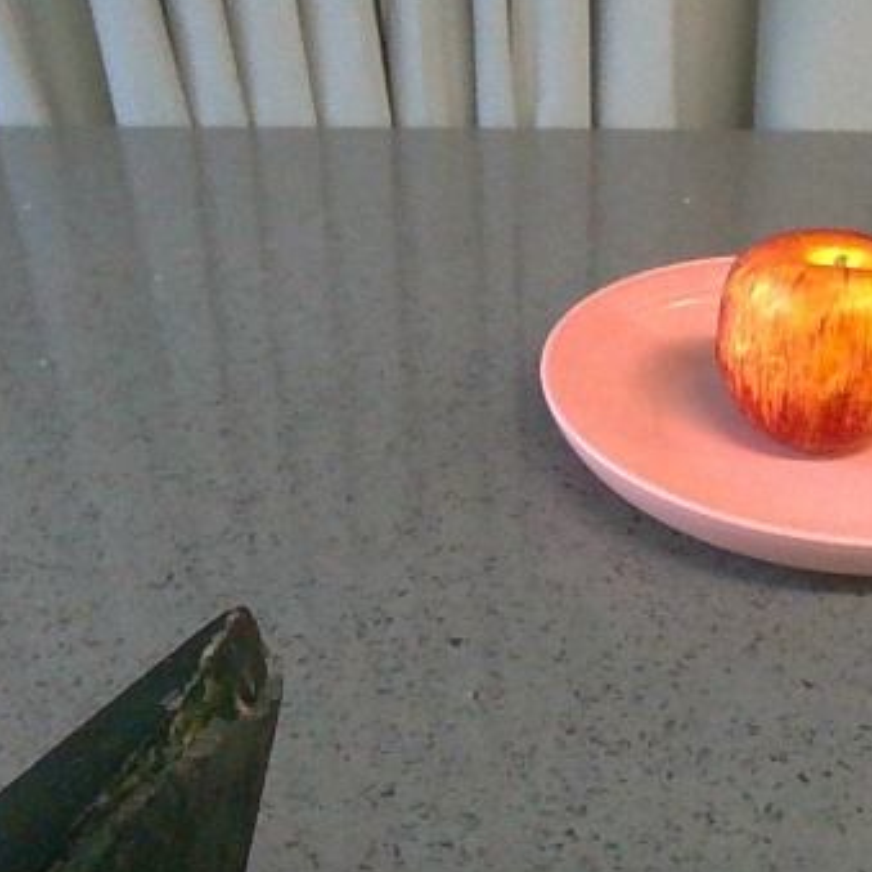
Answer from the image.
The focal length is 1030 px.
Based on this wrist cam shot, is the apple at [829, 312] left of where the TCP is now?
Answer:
No.
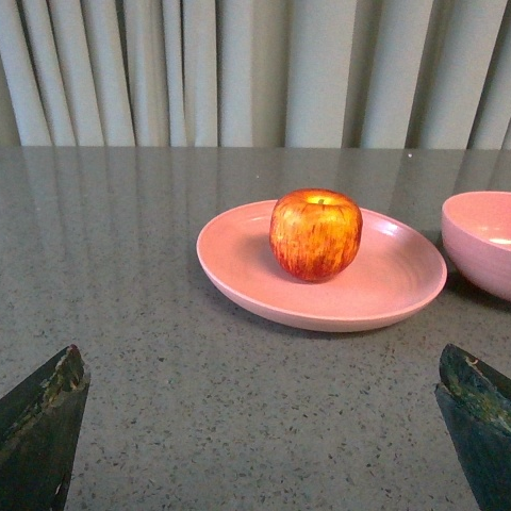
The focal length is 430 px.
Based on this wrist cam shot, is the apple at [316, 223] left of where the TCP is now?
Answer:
No.
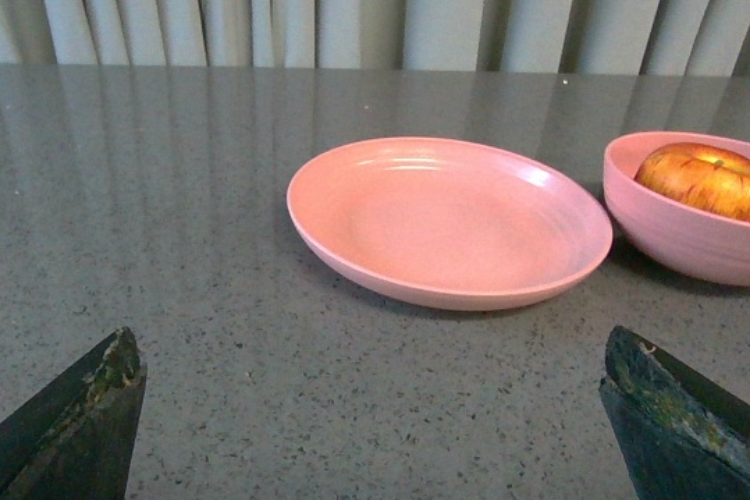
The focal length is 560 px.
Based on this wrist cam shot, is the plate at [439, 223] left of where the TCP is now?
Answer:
No.
